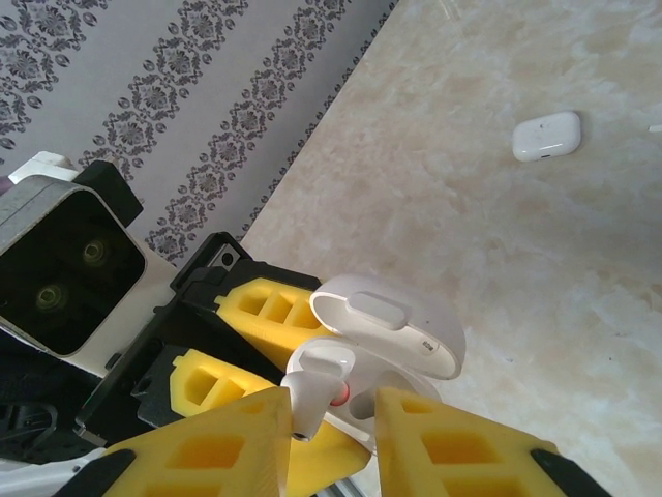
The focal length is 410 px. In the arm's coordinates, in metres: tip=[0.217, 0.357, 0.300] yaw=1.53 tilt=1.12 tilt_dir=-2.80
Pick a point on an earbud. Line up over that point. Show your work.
Earbud: at (314, 389)
Spot straight below the gripper: (340, 408)
Offset right in the image ≈ -0.006 m
Offset up in the image ≈ 0.005 m
Image right, in the arm's axes = (cos(yaw), sin(yaw)) = (cos(1.53), sin(1.53)) = (0.041, 0.999)
Image up, in the arm's axes = (-sin(yaw), cos(yaw)) = (-0.999, 0.041)
Move = offset right × image right + offset up × image up = -0.006 × (0.041, 0.999) + 0.005 × (-0.999, 0.041) = (-0.005, -0.006) m
Goal = tip + move = (0.217, 0.357) + (-0.005, -0.006) = (0.212, 0.351) m
Distance to move = √((-0.005)² + (-0.006)²) = 0.008 m
Lined up before the move (within 0.02 m)? 0.008 < 0.02, so yes
